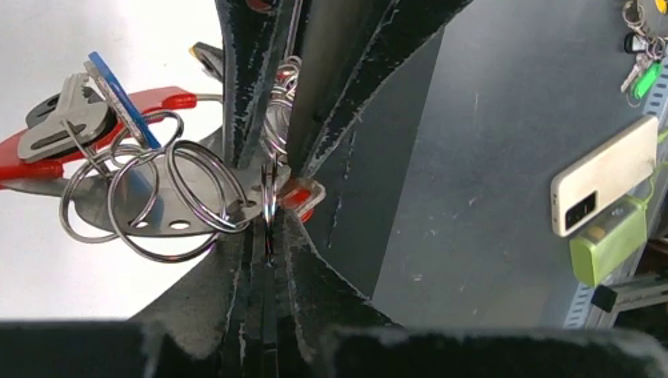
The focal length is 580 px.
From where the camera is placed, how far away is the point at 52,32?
30.9 cm

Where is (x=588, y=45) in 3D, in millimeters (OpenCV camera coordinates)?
(248, -141, 583)

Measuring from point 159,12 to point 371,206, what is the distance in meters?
0.244

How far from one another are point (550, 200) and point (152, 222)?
1.935 feet

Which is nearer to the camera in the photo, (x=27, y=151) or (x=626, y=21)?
(x=27, y=151)

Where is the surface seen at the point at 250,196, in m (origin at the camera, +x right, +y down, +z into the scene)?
(-0.019, 0.001, 0.128)

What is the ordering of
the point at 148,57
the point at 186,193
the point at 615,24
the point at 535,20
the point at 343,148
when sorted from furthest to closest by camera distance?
the point at 615,24 → the point at 535,20 → the point at 343,148 → the point at 148,57 → the point at 186,193

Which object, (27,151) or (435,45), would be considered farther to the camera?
(435,45)

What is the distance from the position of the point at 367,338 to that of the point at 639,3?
2.163 ft

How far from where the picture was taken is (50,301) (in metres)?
0.373

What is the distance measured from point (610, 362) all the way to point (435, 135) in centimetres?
48.5

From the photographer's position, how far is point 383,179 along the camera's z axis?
49.4cm

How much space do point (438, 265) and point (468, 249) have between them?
0.131 feet

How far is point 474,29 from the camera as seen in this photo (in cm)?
48.9

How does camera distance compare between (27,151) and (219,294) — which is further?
(27,151)

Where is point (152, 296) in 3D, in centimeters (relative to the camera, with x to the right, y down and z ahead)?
(-13.2, 7.8, 41.5)

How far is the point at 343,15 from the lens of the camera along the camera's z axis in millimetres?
95

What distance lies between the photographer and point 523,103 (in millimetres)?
562

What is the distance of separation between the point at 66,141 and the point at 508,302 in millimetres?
619

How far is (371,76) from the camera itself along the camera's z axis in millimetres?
96

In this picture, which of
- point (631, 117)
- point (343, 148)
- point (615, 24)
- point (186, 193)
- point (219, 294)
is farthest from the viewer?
point (631, 117)

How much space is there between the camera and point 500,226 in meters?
0.616

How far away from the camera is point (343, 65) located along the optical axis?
0.312 ft
